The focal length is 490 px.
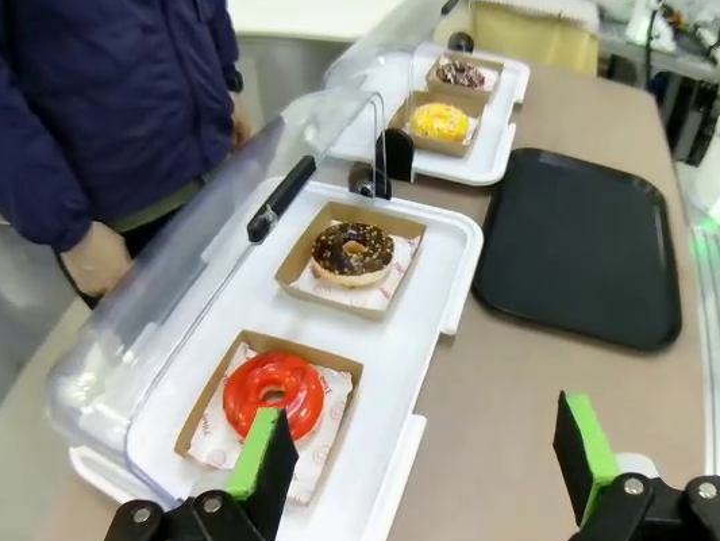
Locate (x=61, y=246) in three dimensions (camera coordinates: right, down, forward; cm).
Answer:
(-39.8, -3.0, 56.9)

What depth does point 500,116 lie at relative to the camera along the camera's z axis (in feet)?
2.647

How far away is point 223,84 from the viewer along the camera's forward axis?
71.1cm

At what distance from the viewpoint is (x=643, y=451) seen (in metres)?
0.399

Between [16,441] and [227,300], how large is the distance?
1.278m

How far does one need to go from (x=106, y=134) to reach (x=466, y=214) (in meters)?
0.484

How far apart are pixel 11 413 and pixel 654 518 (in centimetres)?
177.4

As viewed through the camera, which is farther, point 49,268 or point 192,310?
point 49,268

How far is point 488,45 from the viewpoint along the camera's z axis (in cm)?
133.0

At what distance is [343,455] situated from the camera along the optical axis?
416mm

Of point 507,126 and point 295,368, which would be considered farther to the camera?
point 507,126

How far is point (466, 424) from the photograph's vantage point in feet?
1.432

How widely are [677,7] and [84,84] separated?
2273mm

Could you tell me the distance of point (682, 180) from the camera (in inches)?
35.23

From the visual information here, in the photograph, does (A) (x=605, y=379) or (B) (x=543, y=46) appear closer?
(A) (x=605, y=379)

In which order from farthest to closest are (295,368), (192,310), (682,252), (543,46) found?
(543,46) → (682,252) → (295,368) → (192,310)

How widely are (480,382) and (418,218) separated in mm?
228

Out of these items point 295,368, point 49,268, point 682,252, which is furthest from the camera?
point 49,268

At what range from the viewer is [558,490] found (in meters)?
0.385

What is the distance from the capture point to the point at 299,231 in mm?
608

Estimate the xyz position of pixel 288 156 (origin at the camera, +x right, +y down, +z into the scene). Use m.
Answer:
(-0.062, -0.098, 0.411)

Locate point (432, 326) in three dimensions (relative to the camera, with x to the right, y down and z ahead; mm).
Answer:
(76, 59, 507)

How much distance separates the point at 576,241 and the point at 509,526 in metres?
0.382
